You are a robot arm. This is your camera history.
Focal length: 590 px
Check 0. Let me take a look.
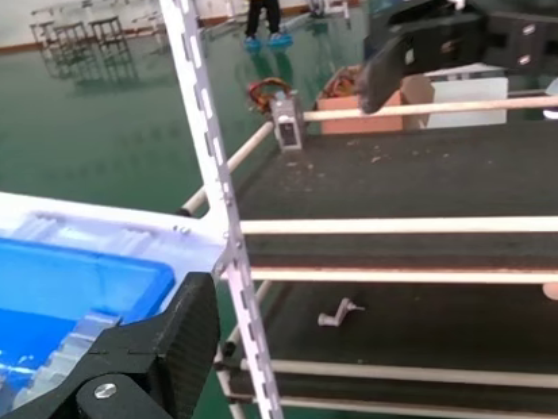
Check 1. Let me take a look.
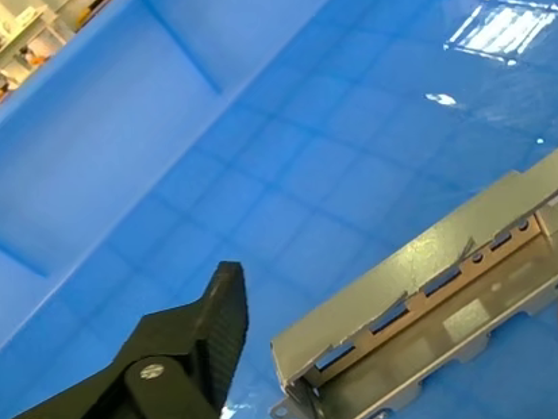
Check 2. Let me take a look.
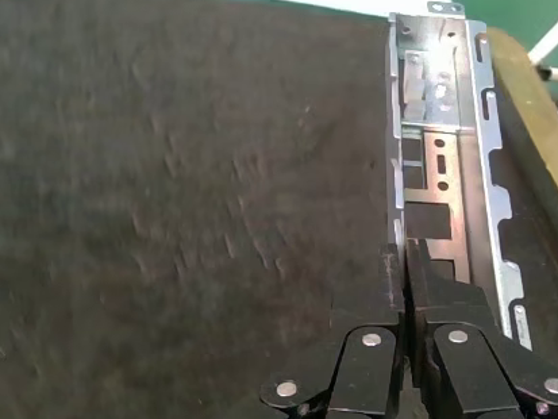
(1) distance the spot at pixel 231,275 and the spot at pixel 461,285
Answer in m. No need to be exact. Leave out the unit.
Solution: 0.1
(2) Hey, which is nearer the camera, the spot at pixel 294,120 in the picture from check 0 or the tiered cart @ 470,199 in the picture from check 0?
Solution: tiered cart @ 470,199 in the picture from check 0
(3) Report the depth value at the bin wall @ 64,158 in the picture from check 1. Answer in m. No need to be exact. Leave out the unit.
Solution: 0.3
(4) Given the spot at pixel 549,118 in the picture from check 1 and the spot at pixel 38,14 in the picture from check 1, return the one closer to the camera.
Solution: spot at pixel 549,118 in the picture from check 1
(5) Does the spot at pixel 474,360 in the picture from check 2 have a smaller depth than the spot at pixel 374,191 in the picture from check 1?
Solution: Yep
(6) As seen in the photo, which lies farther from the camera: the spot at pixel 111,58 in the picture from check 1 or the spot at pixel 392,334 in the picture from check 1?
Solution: spot at pixel 111,58 in the picture from check 1
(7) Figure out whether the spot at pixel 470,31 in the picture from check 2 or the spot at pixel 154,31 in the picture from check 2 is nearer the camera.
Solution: spot at pixel 470,31 in the picture from check 2
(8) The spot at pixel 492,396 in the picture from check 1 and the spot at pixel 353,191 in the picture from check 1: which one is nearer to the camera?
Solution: spot at pixel 492,396 in the picture from check 1
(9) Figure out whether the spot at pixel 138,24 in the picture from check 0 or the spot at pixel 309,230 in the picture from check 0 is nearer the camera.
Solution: spot at pixel 309,230 in the picture from check 0
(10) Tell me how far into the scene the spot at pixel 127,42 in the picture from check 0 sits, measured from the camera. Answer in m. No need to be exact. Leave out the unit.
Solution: 6.4
